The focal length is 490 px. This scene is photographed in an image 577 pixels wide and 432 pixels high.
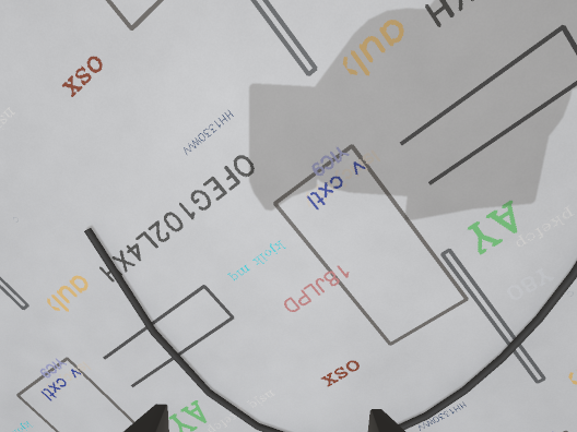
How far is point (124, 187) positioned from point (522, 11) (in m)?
0.20

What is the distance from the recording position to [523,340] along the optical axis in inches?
10.14

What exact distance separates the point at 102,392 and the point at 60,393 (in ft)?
0.09

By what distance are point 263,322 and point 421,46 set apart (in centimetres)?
15.8

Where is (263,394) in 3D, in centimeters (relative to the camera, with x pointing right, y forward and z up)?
(-1.4, 28.2, -10.4)

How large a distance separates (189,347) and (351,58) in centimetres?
17.6

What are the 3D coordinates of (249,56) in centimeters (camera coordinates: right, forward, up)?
(-1.8, 22.4, 7.2)

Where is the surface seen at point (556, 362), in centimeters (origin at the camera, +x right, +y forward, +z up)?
(14.3, 26.5, -7.9)

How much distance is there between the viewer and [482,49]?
0.715 ft

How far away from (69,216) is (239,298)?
0.327ft

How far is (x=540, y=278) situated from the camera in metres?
0.25

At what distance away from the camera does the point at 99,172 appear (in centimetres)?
24.5

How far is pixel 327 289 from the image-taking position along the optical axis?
0.26 m

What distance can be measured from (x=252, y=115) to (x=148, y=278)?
0.11 m

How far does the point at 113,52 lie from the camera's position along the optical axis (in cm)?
22.6

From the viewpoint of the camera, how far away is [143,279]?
0.26 meters

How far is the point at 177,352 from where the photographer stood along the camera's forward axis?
27.5 centimetres

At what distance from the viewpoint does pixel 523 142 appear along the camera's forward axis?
0.753 ft
